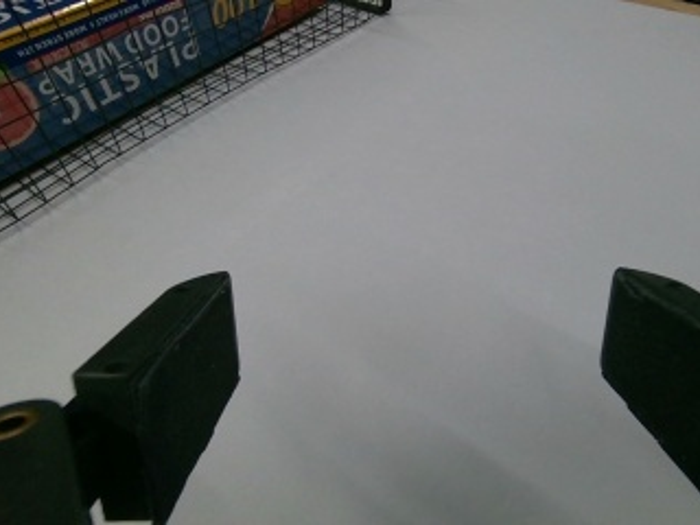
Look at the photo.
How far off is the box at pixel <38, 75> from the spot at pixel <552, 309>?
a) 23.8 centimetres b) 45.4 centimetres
a) 23.8 centimetres
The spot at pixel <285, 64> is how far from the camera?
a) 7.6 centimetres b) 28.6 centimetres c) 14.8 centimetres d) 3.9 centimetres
b) 28.6 centimetres
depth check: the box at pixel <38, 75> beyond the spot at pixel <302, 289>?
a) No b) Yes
b) Yes
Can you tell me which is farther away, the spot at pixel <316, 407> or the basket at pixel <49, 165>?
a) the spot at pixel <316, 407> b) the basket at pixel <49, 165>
b) the basket at pixel <49, 165>
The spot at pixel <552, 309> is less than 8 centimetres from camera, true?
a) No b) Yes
a) No
